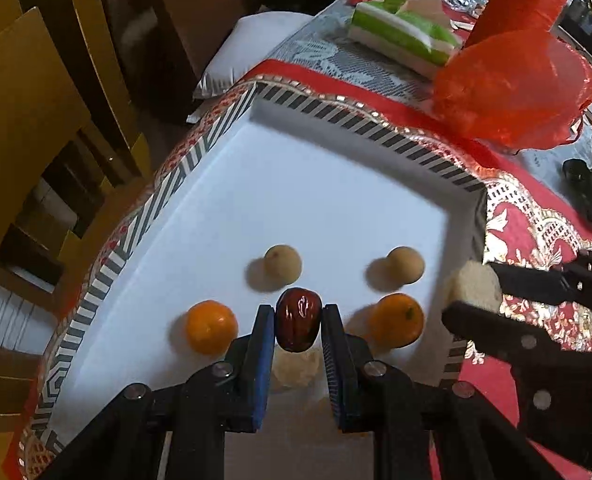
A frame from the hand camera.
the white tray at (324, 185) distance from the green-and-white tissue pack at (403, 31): 27.4 cm
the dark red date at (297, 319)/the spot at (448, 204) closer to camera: The dark red date at (297, 319)
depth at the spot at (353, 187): 22.9 cm
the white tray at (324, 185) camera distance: 22.6 cm
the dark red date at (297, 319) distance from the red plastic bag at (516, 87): 32.5 cm
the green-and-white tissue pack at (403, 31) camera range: 29.3 cm
